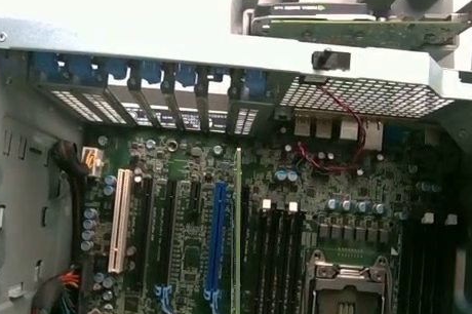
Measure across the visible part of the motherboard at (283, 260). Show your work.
True span ~ 28.1 cm
Edges: (86, 262), (414, 260)
Span in the image = sqrt((414 - 86)**2 + (262 - 260)**2) = 328 px
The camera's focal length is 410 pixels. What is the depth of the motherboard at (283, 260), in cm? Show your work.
Distance from the camera = focal length * true span / span in the image = 410 * 28.1 / 328 = 35.1 cm
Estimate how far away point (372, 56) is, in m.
0.204
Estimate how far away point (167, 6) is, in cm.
37.3
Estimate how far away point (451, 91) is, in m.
0.219
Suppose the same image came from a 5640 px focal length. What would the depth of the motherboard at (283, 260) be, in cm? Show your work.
Distance from the camera = focal length * true span / span in the image = 5640 * 28.1 / 328 = 483.2 cm
